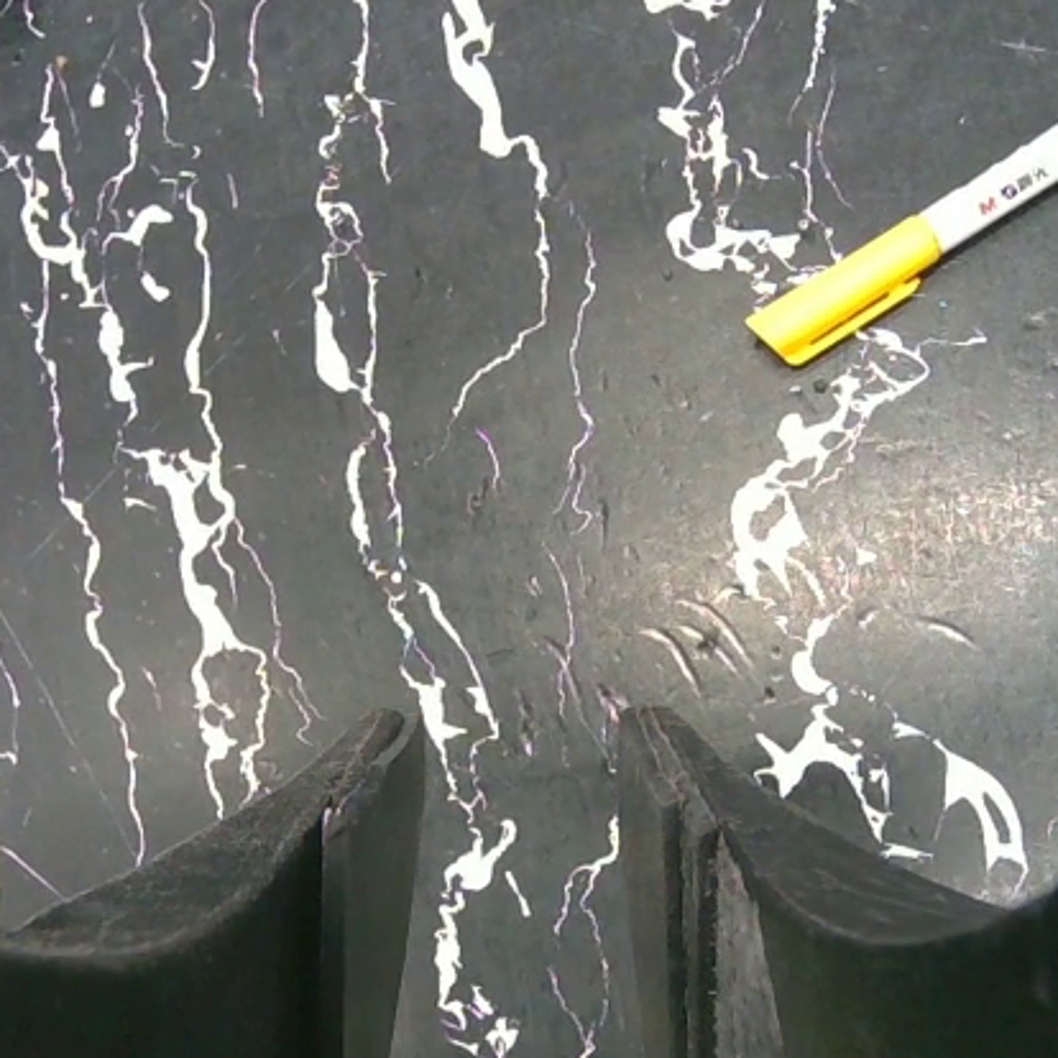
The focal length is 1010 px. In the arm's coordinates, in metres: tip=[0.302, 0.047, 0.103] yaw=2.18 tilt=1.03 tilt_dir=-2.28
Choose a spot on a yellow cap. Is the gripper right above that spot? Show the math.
Yellow cap: pixel (847, 292)
Where the gripper would land: (643, 703)
Gap right in the picture ≈ 0.049 m
Gap up in the picture ≈ 0.089 m
Picture right, in the arm's axes = (cos(yaw), sin(yaw)) = (cos(2.18), sin(2.18)) = (-0.572, 0.820)
Picture up, in the arm's axes = (-sin(yaw), cos(yaw)) = (-0.820, -0.572)
Move = gap right * picture right + gap up * picture up = 0.049 * (-0.572, 0.820) + 0.089 * (-0.820, -0.572) = (-0.101, -0.011) m
New position = tip + move = (0.302, 0.047) + (-0.101, -0.011) = (0.201, 0.036) m
Length of the move = sqrt((-0.101)^2 + (-0.011)^2) = 0.102 m
Lined up (within 0.02 m)? 0.102 >= 0.02, so no
